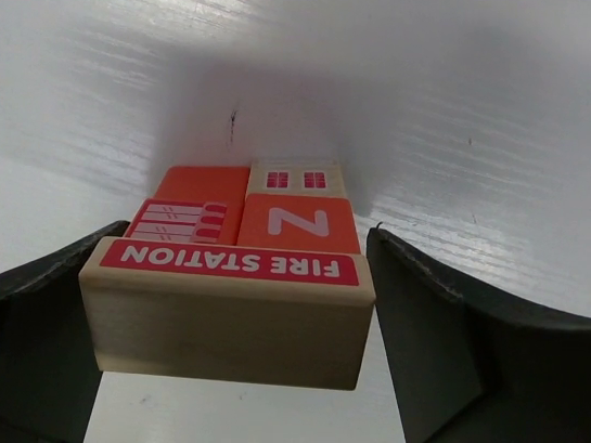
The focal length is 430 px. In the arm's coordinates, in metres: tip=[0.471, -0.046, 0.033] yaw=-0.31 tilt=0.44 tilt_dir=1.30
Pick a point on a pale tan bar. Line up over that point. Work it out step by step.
Pale tan bar: pixel (227, 324)
Going straight down, the gripper lands at: (248, 234)
Gap right in the picture ≈ 0.000 m
Gap up in the picture ≈ 0.015 m, ignoring height (the point only appears below the landing spot because of the viewpoint)
Picture right, in the arm's axes = (cos(yaw), sin(yaw)) = (cos(-0.31), sin(-0.31)) = (0.952, -0.305)
Picture up, in the arm's axes = (-sin(yaw), cos(yaw)) = (0.305, 0.952)
Move = gap right × picture right + gap up × picture up = 0.000 × (0.952, -0.305) + 0.015 × (0.305, 0.952) = (0.005, 0.014) m
New position = tip + move = (0.471, -0.046) + (0.005, 0.014) = (0.476, -0.032) m
Length of the move = √(0.005² + 0.014²) = 0.015 m
Lined up already (within 0.02 m)? 0.015 < 0.02, so yes
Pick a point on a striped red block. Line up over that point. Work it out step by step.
Striped red block: pixel (176, 221)
Going straight down, the gripper lands at: (248, 234)
Gap right in the picture ≈ -0.017 m
Gap up in the picture ≈ 0.022 m
Picture right, in the arm's axes = (cos(yaw), sin(yaw)) = (cos(-0.31), sin(-0.31)) = (0.952, -0.305)
Picture up, in the arm's axes = (-sin(yaw), cos(yaw)) = (0.305, 0.952)
Move = gap right × picture right + gap up × picture up = -0.017 × (0.952, -0.305) + 0.022 × (0.305, 0.952) = (-0.009, 0.026) m
New position = tip + move = (0.471, -0.046) + (-0.009, 0.026) = (0.462, -0.020) m
Length of the move = √((-0.009)² + 0.026²) = 0.028 m
Lined up already (within 0.02 m)? 0.028 ≥ 0.02, so no
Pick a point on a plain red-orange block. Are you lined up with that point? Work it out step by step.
Plain red-orange block: pixel (203, 185)
Going straight down, the gripper lands at: (248, 234)
Gap right in the picture ≈ -0.014 m
Gap up in the picture ≈ 0.021 m
Picture right, in the arm's axes = (cos(yaw), sin(yaw)) = (cos(-0.31), sin(-0.31)) = (0.952, -0.305)
Picture up, in the arm's axes = (-sin(yaw), cos(yaw)) = (0.305, 0.952)
Move = gap right × picture right + gap up × picture up = -0.014 × (0.952, -0.305) + 0.021 × (0.305, 0.952) = (-0.007, 0.024) m
New position = tip + move = (0.471, -0.046) + (-0.007, 0.024) = (0.464, -0.022) m
Length of the move = √((-0.007)² + 0.024²) = 0.025 m
Lined up (within 0.02 m)? 0.025 ≥ 0.02, so no
